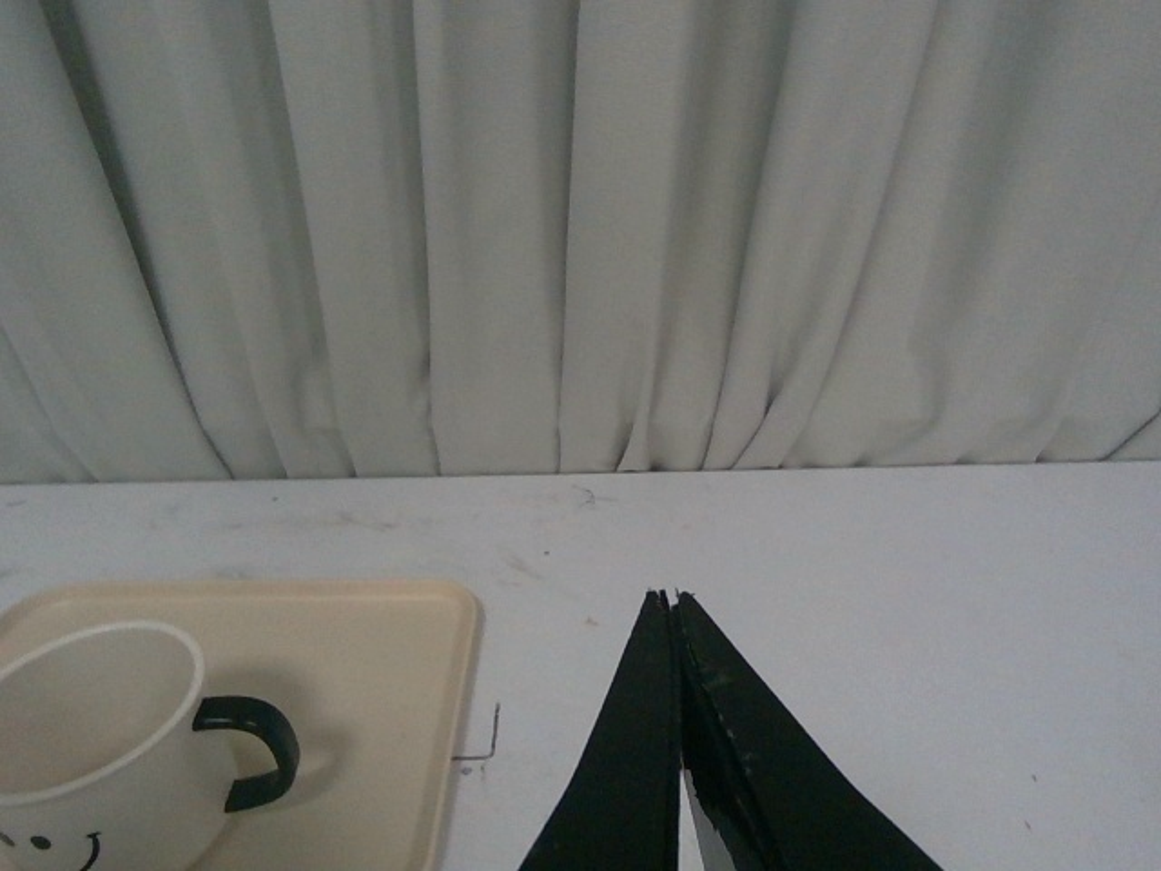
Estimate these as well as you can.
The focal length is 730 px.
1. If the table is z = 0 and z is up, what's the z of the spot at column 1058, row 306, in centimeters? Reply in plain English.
Its height is 15.8 cm.
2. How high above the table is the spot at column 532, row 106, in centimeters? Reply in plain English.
It's 29.5 cm up.
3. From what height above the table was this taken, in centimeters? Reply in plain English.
It's 34.7 cm up.
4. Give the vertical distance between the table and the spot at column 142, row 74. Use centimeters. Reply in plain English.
It's 31.4 cm up.
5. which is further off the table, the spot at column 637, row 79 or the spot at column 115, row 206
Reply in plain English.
It's the spot at column 637, row 79.
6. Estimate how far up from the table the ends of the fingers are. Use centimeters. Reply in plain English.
The tips are 27.6 cm up.
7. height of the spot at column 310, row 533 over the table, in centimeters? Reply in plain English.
It's 0.0 cm up.
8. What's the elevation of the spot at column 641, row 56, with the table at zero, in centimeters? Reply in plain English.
It's 32.4 cm up.
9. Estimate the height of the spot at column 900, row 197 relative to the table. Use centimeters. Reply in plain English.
It's 23.7 cm up.
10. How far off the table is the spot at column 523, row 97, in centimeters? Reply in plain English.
It's 30.1 cm up.
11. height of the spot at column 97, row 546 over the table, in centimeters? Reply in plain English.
Its height is 0.0 cm.
